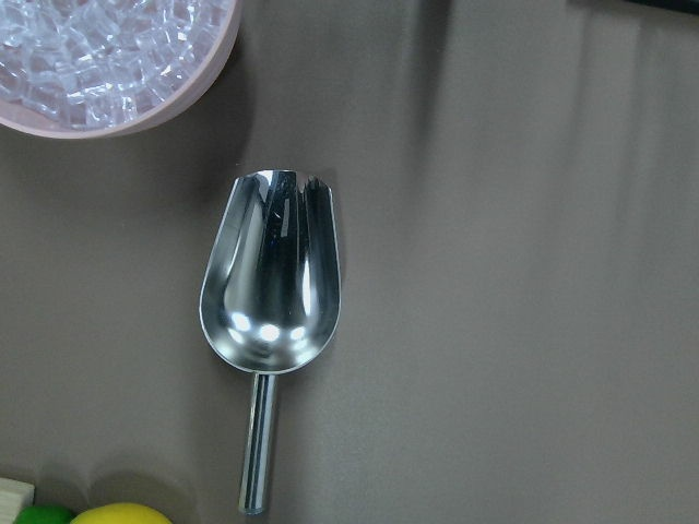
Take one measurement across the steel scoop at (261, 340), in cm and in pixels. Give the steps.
True span ≈ 8.4 cm
Opposite edges: (200, 325), (318, 355)
Apparent span = √((318 - 200)² + (355 - 325)²) = 122 px
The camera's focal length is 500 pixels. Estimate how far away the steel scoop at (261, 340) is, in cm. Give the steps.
Distance from the camera = focal length × true span / apparent span = 500 × 8.4 / 122 = 34.4 cm
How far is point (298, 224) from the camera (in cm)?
36.5
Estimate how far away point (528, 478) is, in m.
0.393
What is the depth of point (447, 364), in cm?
38.9
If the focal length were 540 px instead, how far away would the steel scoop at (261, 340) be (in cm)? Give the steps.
Distance from the camera = focal length × true span / apparent span = 540 × 8.4 / 122 = 37.2 cm
